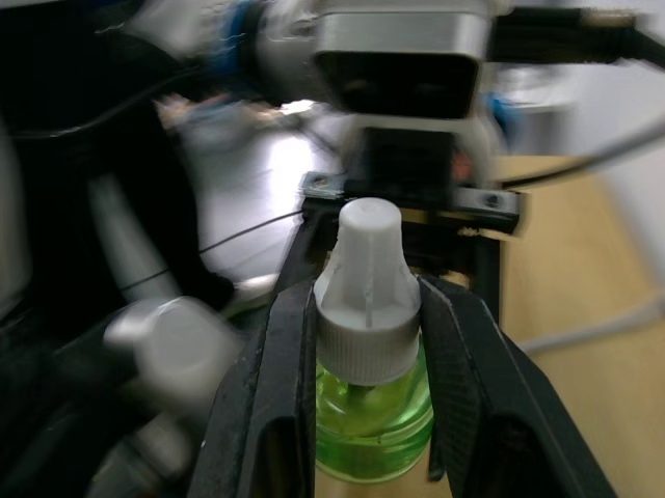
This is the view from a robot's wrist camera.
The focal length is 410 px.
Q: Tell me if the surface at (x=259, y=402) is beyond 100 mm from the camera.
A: no
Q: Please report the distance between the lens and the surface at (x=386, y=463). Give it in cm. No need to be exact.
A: 11
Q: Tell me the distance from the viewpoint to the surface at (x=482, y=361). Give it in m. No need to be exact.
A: 0.06
